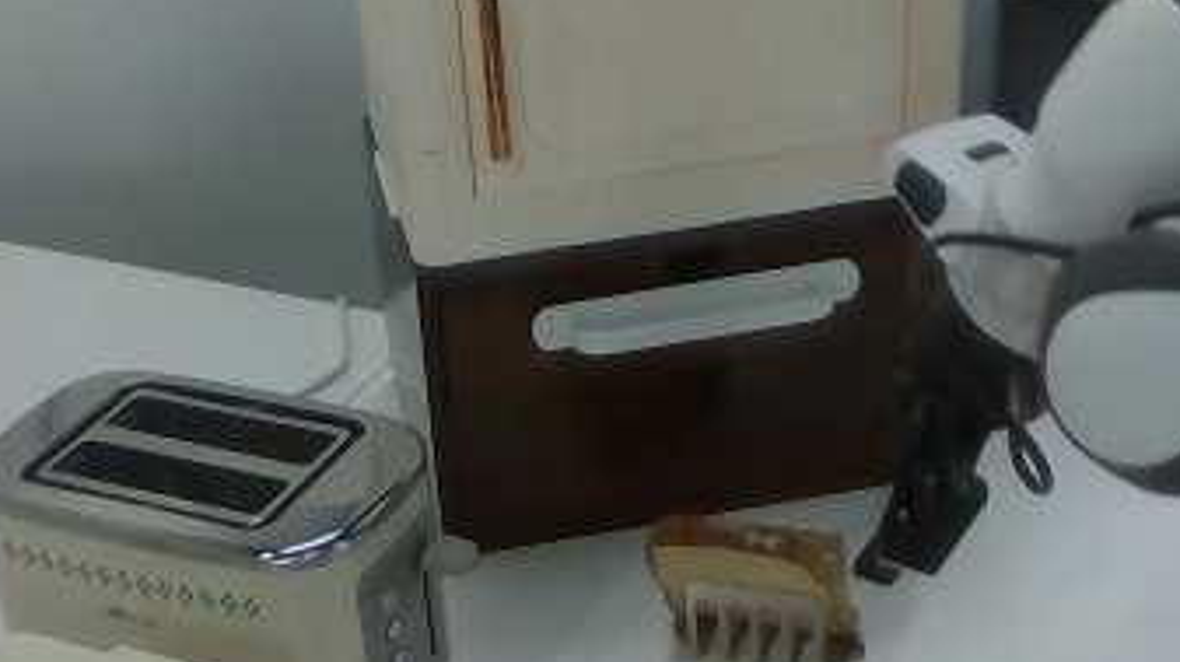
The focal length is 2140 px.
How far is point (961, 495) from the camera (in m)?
0.973
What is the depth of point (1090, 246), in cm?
88.1
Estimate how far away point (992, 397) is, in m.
0.964
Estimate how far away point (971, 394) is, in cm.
96.6
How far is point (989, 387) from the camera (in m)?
0.960
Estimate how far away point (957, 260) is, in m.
0.941
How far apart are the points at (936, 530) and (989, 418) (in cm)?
5.7
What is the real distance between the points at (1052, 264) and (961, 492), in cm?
12.6
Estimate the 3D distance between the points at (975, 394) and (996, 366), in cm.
2.1
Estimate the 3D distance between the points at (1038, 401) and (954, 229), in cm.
9.2
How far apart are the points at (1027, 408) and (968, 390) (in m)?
0.029
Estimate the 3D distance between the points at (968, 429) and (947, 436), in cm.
1.1
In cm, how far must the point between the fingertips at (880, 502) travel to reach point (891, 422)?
4.5
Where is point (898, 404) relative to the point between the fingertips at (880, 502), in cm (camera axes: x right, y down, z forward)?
1.0, -5.0, 0.5
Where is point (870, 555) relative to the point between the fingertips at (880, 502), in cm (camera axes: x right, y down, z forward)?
-1.4, 2.5, -4.4
